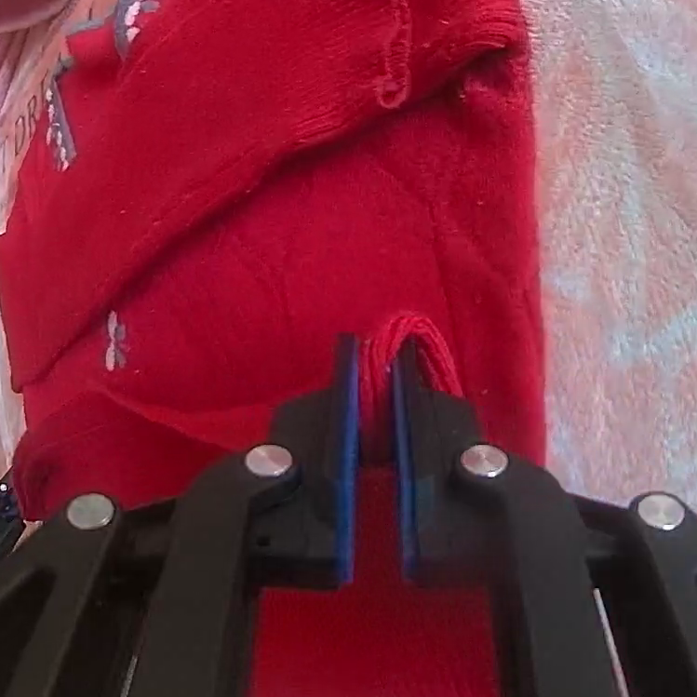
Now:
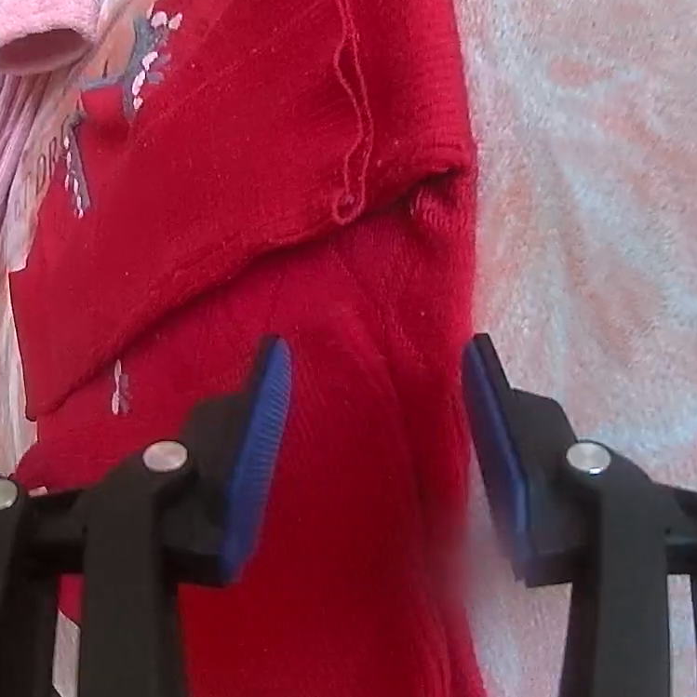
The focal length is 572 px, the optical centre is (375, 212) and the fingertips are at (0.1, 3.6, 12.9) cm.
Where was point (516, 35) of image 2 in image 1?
out of view
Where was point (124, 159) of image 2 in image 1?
[117, 94]
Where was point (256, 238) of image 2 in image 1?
[283, 141]
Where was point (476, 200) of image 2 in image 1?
[532, 81]
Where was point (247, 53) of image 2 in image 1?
out of view
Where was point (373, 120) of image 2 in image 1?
[411, 9]
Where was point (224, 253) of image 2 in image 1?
[243, 164]
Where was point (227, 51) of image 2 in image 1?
out of view
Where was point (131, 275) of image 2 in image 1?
[129, 212]
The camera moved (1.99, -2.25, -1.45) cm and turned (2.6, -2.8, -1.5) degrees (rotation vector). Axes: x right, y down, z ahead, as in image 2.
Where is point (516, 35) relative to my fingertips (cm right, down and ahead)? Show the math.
Match in image 1: out of view, so can't triangulate
Depth ~ 14.9 cm
Right of the camera ~ 3.9 cm
Down from the camera ~ -4.9 cm
From the fingertips = (right, down, depth) - fingertips = (3.9, -4.9, 14.9) - (0.1, 3.6, 12.9) = (3.8, -8.5, 2.0) cm
Would closing now pinch that exact spot? no
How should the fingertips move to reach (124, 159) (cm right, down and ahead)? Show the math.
Match in image 1: (117, 94)
Lens distortion: too large to triangulate
Depth ~ 28.7 cm
Right of the camera ~ -13.6 cm
Down from the camera ~ -2.8 cm
From the fingertips = (right, down, depth) - fingertips = (-13.6, -2.8, 28.7) - (0.1, 3.6, 12.9) = (-13.7, -6.4, 15.8) cm
Would closing now pinch that exact spot? no
